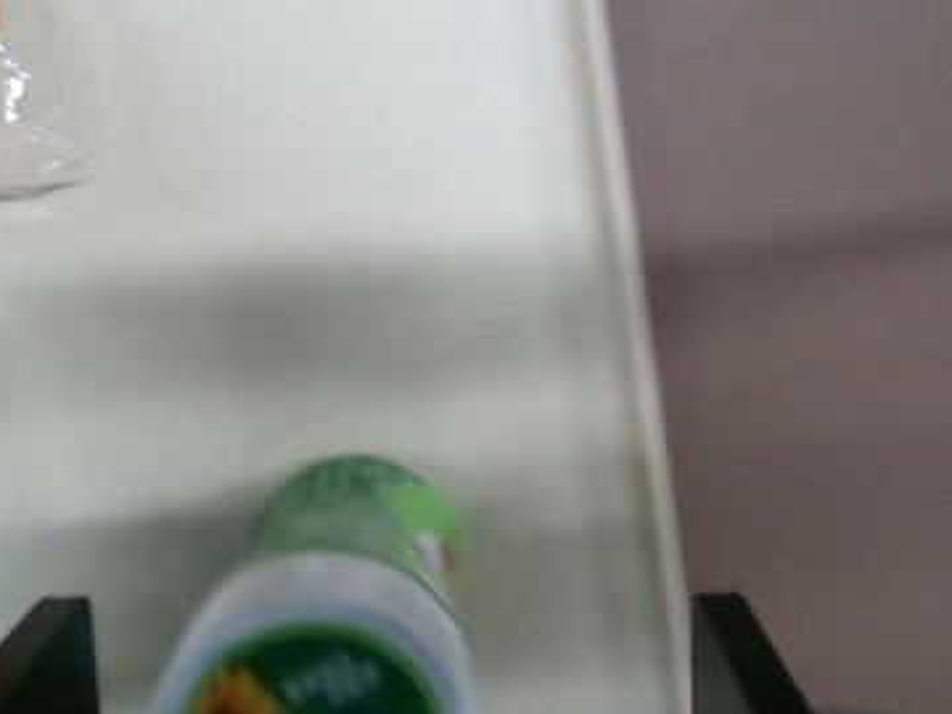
<question>The cream tray at (347, 72) — how far ahead of the fingertips along the approach axis (centimeters)? Tell me briefly.</question>
<answer>Approximately 9.6 cm.</answer>
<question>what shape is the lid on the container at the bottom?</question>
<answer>The lid is round.</answer>
<question>How much up or down, in gripper terms, separates the jaws' aim from the cream tray at (347, 72) (centimeters)? Tell me briefly.</question>
<answer>Roughly 8.5 cm up.</answer>
<question>In the photo, does the green gum bottle at (323, 678) appear to the left of the hand? Yes or no?</question>
<answer>Yes.</answer>
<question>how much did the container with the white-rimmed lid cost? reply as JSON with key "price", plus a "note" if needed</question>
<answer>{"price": null, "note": "can't tell from the photo"}</answer>
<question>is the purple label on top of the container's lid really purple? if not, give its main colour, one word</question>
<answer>Green</answer>
